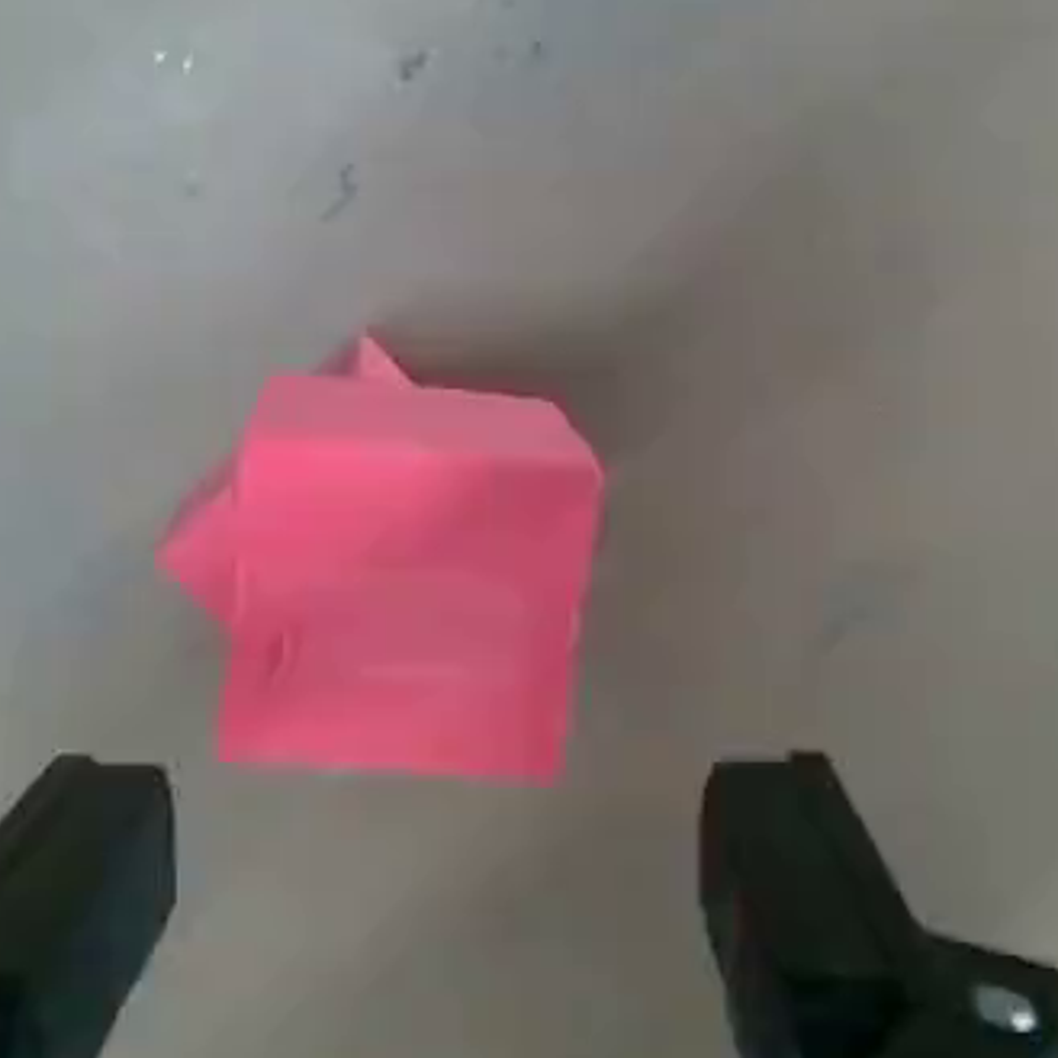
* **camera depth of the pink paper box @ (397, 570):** 21.4 centimetres
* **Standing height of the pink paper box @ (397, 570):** 12.0 centimetres
